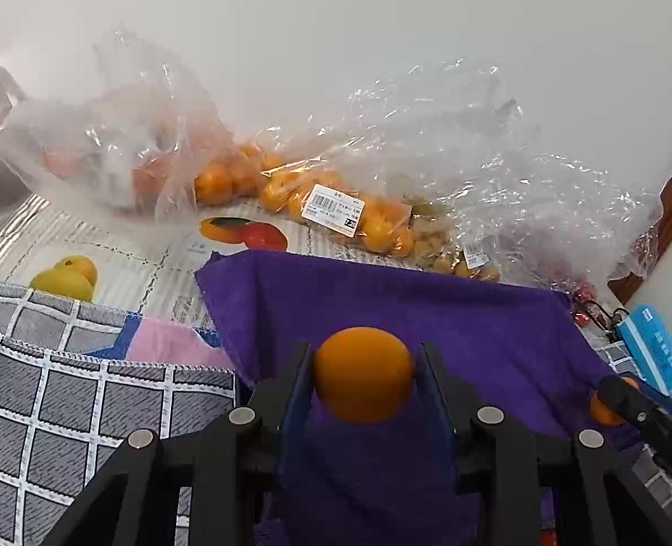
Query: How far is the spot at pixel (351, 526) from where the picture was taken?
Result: The depth is 14.3 centimetres.
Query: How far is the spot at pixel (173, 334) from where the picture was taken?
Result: The depth is 20.3 centimetres.
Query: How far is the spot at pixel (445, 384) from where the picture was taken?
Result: The depth is 8.9 centimetres.
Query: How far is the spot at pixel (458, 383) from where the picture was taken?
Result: The depth is 9.0 centimetres.
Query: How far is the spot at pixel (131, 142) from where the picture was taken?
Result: The depth is 18.3 centimetres.
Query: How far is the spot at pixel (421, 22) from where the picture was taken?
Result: The depth is 29.7 centimetres.
